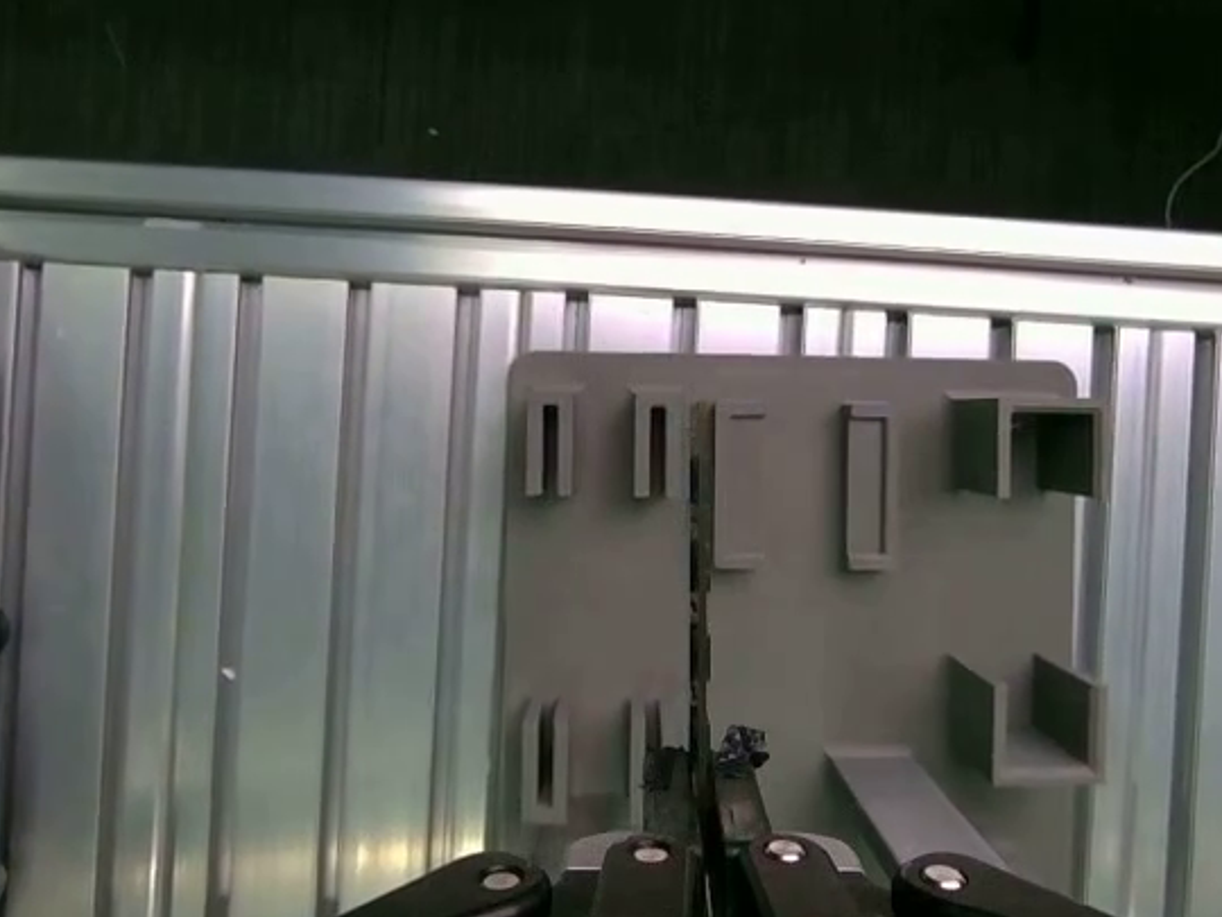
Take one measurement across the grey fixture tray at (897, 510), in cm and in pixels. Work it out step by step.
Real size ≈ 20.8 cm
Edge pixels: (503, 603), (1071, 625)
Size in pixels = √((1071 − 503)² + (625 − 603)²) = 568 px
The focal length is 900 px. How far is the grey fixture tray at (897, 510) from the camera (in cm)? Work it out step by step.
Distance from the camera = focal length × real size ÷ size in pixels = 900 × 20.8 ÷ 568 = 33.0 cm
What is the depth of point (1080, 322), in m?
0.336
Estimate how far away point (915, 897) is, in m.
0.100
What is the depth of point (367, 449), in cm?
32.5
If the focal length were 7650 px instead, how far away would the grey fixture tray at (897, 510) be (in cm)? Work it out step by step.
Distance from the camera = focal length × real size ÷ size in pixels = 7650 × 20.8 ÷ 568 = 280.1 cm
